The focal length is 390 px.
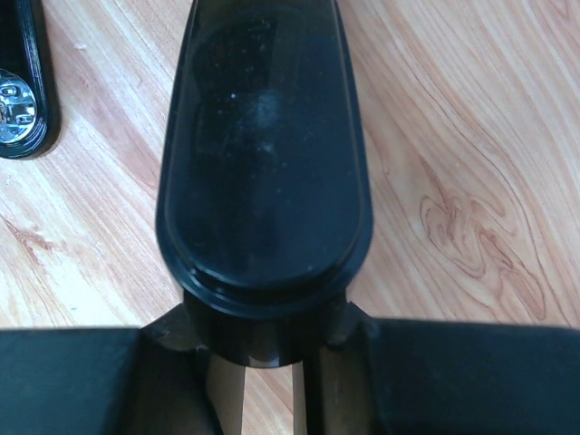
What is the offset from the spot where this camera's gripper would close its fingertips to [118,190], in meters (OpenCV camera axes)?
(-0.060, -0.029, 0.017)

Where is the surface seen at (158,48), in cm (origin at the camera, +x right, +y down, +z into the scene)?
(-5.4, -6.9, 15.5)

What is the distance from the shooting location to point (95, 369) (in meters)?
0.03

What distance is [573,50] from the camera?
163 mm

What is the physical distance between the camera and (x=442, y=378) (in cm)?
3.2

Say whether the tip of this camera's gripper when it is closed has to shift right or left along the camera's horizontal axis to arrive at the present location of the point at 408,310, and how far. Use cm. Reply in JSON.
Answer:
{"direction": "right", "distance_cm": 6.9}

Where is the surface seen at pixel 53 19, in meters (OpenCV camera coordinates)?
(-0.095, -0.080, 0.150)

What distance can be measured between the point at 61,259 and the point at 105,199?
0.04 meters

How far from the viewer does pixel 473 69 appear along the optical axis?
163mm

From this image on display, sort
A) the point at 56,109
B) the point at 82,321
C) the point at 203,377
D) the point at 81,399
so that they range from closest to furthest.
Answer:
the point at 81,399 < the point at 203,377 < the point at 56,109 < the point at 82,321

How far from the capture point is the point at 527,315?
0.612ft

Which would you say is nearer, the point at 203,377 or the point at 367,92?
the point at 203,377

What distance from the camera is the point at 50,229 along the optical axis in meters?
0.17

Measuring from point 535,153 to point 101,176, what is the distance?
18.7cm

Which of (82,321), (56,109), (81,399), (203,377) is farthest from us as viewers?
(82,321)

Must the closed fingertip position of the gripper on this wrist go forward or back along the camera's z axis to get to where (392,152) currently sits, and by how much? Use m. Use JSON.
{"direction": "forward", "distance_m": 0.019}

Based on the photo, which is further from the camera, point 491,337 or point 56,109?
point 56,109

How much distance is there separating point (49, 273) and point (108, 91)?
8.6 cm

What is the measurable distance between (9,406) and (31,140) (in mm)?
156

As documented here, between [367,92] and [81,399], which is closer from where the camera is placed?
[81,399]

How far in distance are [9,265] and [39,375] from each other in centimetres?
17.6

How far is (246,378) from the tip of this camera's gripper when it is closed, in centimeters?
7.2

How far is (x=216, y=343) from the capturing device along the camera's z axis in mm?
68

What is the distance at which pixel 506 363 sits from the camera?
0.03 metres

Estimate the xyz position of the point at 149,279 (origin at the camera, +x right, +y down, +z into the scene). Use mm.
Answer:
(-64, 28, 174)

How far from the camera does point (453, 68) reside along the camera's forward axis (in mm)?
162

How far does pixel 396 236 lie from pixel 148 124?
0.12 metres
